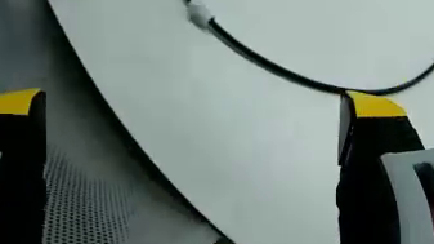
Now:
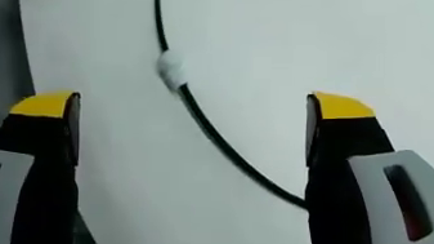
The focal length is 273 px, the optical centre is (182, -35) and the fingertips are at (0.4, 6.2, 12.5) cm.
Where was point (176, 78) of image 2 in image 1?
[204, 15]
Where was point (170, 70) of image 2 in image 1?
[198, 9]
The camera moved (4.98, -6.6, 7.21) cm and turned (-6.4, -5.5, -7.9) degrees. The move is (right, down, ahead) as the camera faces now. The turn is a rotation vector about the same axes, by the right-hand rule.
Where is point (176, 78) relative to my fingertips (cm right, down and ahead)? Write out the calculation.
Same point in image 1: (204, 15)
Lens distortion: small
With the camera's turn undone = (204, 15) rotated by (6.4, 5.5, 7.9) degrees = (225, -11)
Parallax in y = -11 - 78 = -89 px
Pixels from centre = -11 - (-35) = 24 px
Depth = (focal length · move down - pixels from centre · move ahead) / parallax = (273 · (-6.6) - 24 · 7.21) / (-89) = (-1801.8 - 173.04) / (-89) = -1974.84 / (-89) = 22.2 cm
Right of the camera ≈ -0.5 cm
Down from the camera ≈ 9.7 cm
Offset = (right, down, depth) - fingertips = (-0.5, 9.7, 22.2) - (0.4, 6.2, 12.5) = (-0.9, 3.5, 9.7) cm
Between the fingers? no
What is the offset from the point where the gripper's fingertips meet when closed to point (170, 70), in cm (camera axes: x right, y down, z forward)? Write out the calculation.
Same point in image 1: (198, 9)
Lens distortion: small
With the camera's turn undone = (198, 9) rotated by (6.4, 5.5, 7.9) degrees = (220, -18)
Parallax in y = -18 - 70 = -88 px
Pixels from centre = -18 - (-35) = 17 px
Depth = (focal length · move down - pixels from centre · move ahead) / parallax = (273 · (-6.6) - 17 · 7.21) / (-88) = (-1801.8 - 122.57) / (-88) = -1924.37 / (-88) = 21.9 cm
Right of the camera ≈ -1.0 cm
Down from the camera ≈ 8.8 cm
Offset = (right, down, depth) - fingertips = (-1.0, 8.8, 21.9) - (0.4, 6.2, 12.5) = (-1.4, 2.6, 9.4) cm
Between the fingers? no
